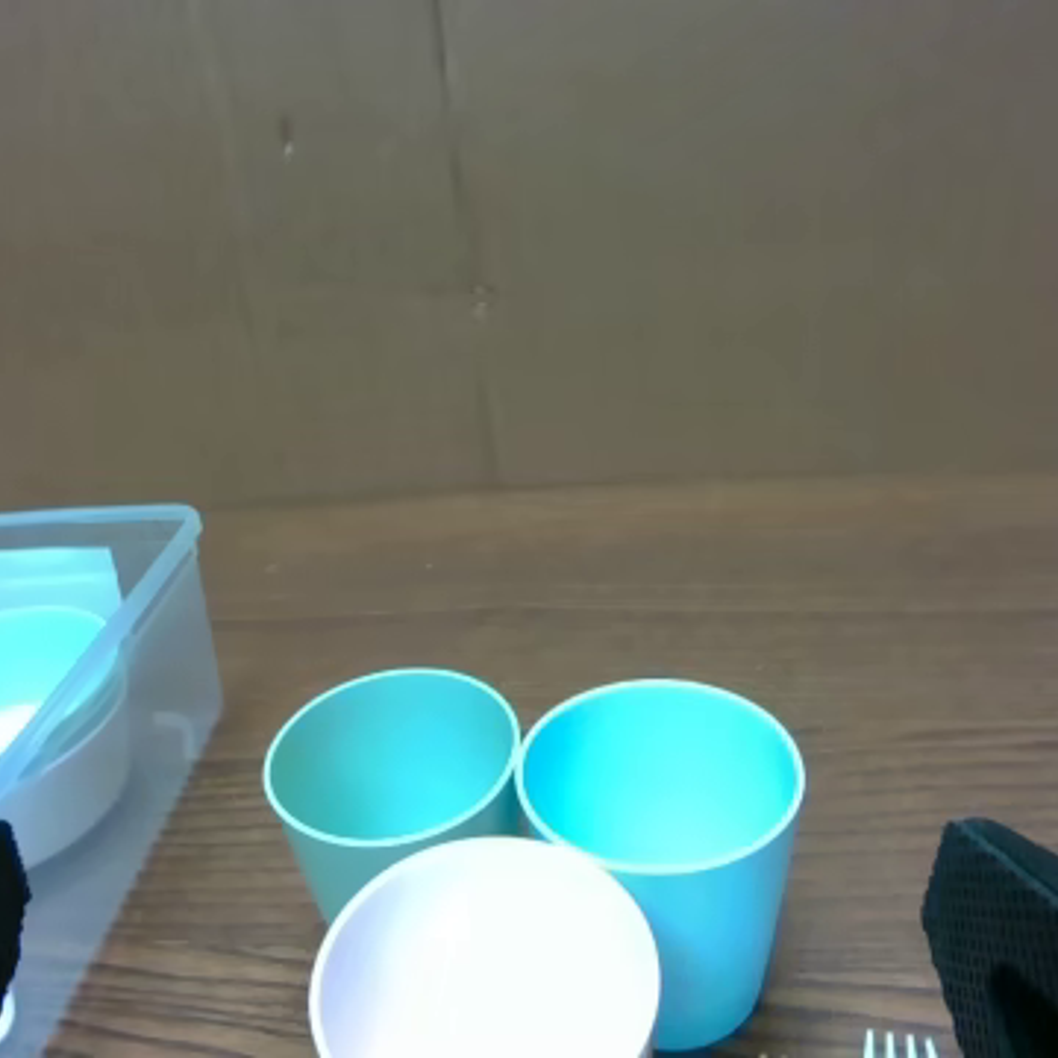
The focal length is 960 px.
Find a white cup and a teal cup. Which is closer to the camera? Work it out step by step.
White cup: at (486, 950), depth ≈ 22.3 cm
Teal cup: at (662, 780), depth ≈ 29.6 cm
Comparison: 22.3 < 29.6
Answer: white cup
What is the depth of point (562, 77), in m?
0.518
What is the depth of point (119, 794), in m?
0.348
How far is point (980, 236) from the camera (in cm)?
51.8
